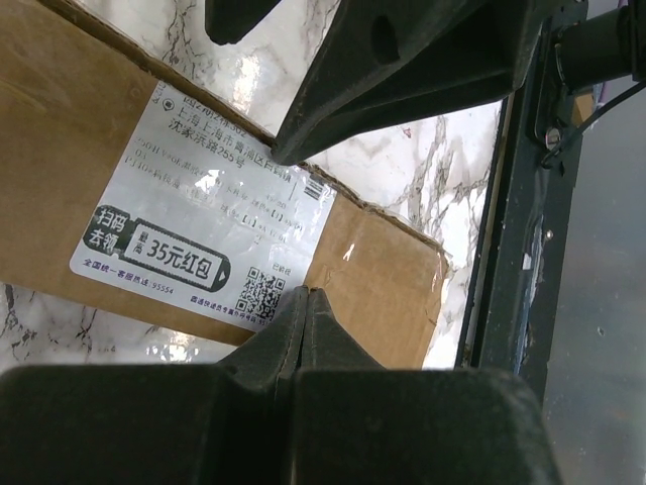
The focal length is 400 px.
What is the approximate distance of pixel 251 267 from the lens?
137 mm

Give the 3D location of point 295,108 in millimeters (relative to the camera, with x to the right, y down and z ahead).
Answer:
(-9, -39, 111)

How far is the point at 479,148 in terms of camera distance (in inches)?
13.56

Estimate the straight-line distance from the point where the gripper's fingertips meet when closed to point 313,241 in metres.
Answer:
0.021

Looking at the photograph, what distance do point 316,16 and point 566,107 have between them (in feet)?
1.040

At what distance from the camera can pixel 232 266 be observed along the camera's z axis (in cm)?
13.3

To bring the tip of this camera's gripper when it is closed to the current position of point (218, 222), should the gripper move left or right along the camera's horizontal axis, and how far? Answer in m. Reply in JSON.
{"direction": "left", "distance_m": 0.029}

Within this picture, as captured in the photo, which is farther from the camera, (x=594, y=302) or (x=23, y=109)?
(x=594, y=302)

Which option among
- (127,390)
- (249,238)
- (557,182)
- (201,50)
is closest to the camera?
(127,390)

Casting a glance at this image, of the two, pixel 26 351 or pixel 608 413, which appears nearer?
pixel 26 351

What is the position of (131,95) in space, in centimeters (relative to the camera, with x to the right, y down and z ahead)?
(-5.7, -4.4, 11.4)

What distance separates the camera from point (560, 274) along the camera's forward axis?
433 millimetres

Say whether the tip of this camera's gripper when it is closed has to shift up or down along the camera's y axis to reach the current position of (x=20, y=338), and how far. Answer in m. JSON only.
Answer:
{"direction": "down", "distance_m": 0.019}

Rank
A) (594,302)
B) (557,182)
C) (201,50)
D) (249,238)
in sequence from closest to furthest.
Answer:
(249,238)
(201,50)
(557,182)
(594,302)

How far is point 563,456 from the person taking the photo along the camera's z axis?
1.482ft

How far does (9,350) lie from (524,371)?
0.412 m

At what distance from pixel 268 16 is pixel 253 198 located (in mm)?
142

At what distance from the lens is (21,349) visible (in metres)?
0.160

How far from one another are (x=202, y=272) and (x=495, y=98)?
0.344 ft

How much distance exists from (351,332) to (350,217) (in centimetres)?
4.9

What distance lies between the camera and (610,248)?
51.8 centimetres

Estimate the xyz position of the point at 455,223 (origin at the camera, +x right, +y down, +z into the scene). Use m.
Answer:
(0.107, -0.019, 0.326)

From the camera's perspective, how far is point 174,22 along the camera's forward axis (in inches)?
7.55

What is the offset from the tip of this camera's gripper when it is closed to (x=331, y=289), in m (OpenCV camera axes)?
(0.009, -0.002, 0.011)

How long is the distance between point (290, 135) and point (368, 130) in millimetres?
29

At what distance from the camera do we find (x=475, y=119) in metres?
0.340

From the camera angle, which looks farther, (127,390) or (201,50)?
(201,50)
